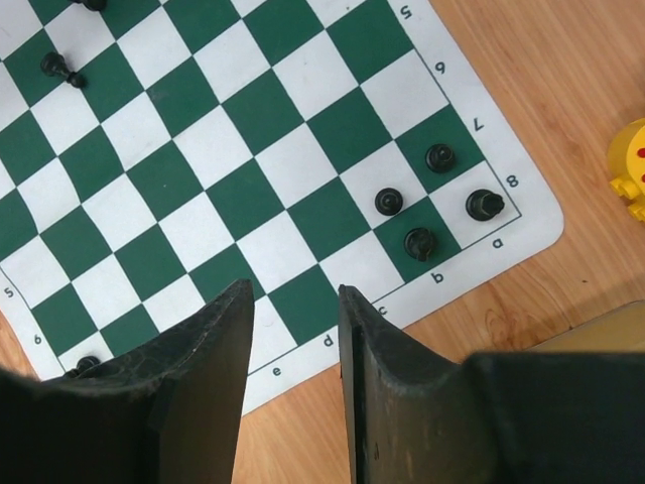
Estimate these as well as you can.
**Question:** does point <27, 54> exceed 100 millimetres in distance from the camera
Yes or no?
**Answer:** yes

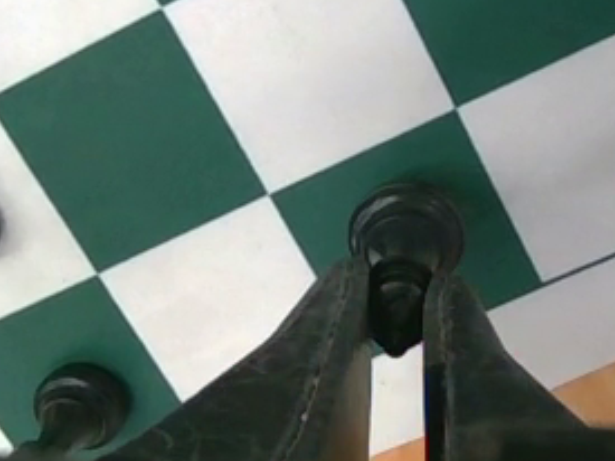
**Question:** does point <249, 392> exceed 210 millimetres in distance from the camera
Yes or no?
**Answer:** no

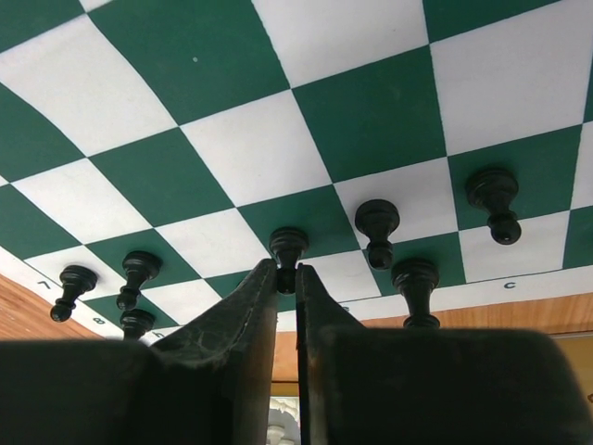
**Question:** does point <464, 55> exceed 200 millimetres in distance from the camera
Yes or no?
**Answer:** no

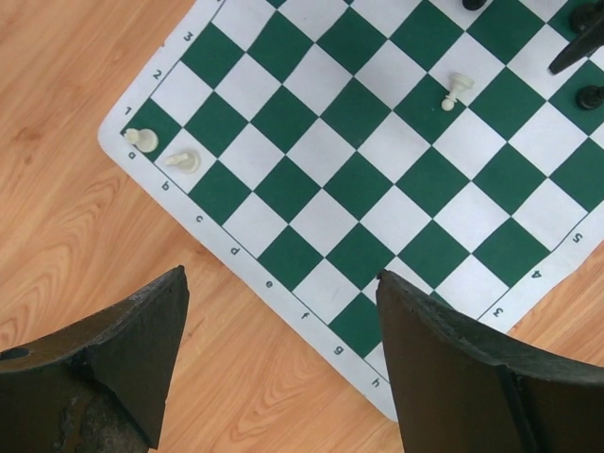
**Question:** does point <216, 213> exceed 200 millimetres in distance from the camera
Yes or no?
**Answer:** yes

